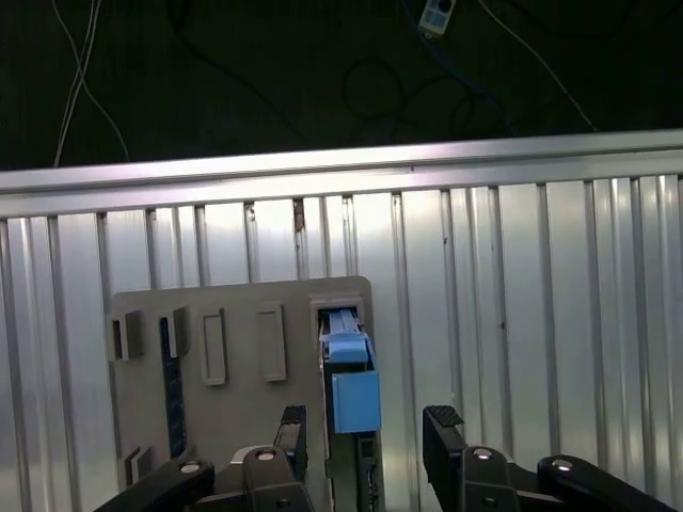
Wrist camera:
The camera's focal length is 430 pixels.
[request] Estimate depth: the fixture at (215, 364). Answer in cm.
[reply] 32.8 centimeters
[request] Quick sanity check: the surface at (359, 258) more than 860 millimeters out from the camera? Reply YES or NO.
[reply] NO
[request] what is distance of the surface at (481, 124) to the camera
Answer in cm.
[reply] 118.1 centimeters
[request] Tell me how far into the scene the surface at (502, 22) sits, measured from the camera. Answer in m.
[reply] 1.168 meters
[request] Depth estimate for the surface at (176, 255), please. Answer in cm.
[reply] 34.4 centimeters
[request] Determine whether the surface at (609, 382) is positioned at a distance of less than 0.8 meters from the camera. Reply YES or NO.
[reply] YES
